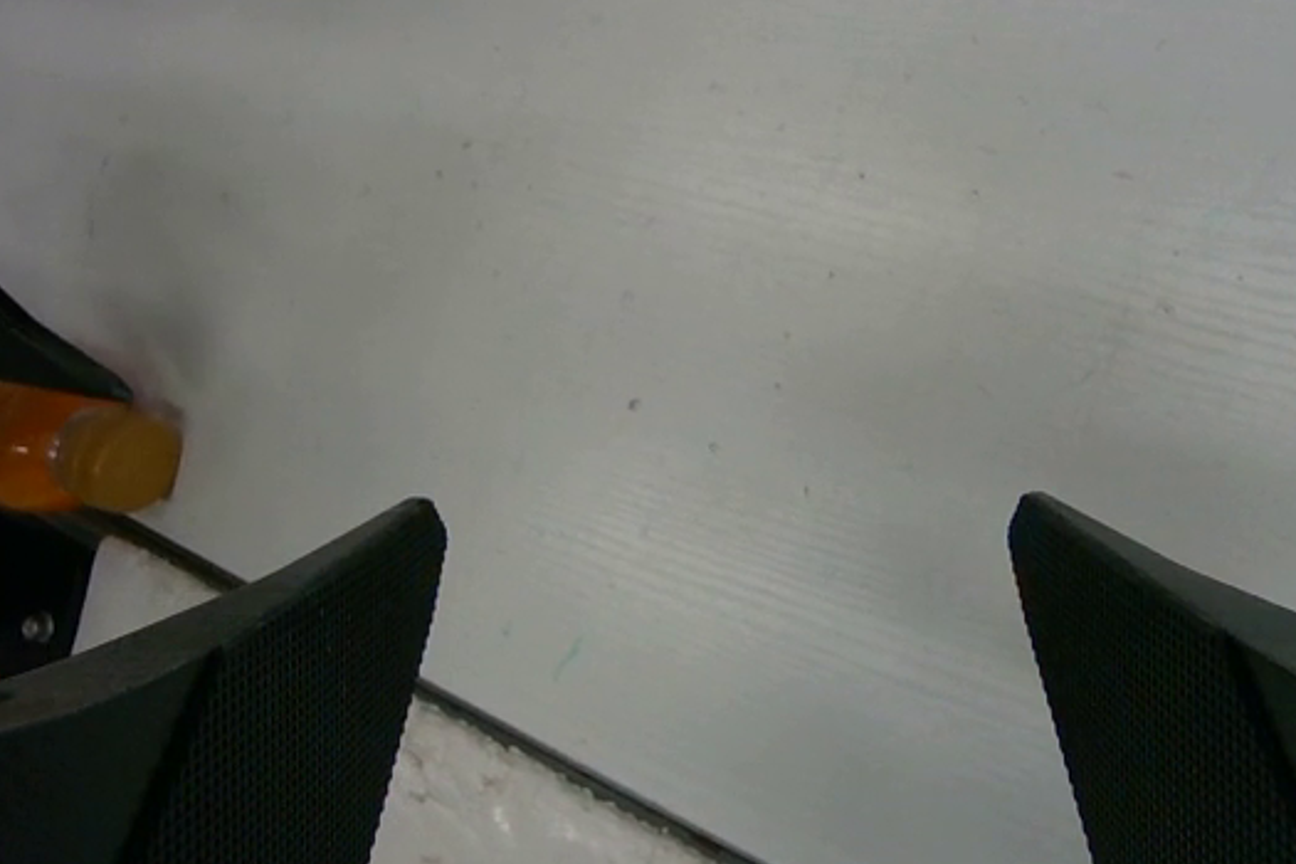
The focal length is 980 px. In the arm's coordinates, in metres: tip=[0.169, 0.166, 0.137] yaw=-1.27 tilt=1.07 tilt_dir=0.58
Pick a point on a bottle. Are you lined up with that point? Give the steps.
Bottle: at (28, 448)
Spot straight below the gripper: (951, 502)
Gap right in the image ≈ -0.351 m
Gap up in the image ≈ 0.022 m
Image right, in the arm's axes = (cos(yaw), sin(yaw)) = (cos(-1.27), sin(-1.27)) = (0.296, -0.955)
Image up, in the arm's axes = (-sin(yaw), cos(yaw)) = (0.955, 0.296)
Move = gap right * image right + gap up * image up = -0.351 * (0.296, -0.955) + 0.022 * (0.955, 0.296) = (-0.083, 0.342) m
Target = tip + move = (0.169, 0.166) + (-0.083, 0.342) = (0.086, 0.508) m
Distance to move = sqrt((-0.083)^2 + 0.342^2) = 0.352 m
Lined up (within 0.02 m)? 0.352 >= 0.02, so no
